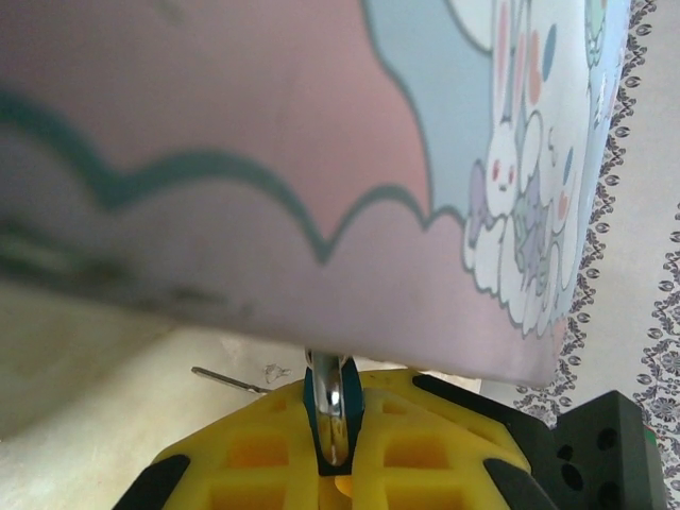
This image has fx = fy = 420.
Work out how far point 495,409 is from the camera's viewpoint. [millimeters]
about 115 mm

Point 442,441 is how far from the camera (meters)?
about 0.069 m

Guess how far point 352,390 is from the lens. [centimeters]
about 7.8 cm

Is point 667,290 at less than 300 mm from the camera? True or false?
false

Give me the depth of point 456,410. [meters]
about 0.110 m

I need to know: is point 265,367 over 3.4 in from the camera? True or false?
true

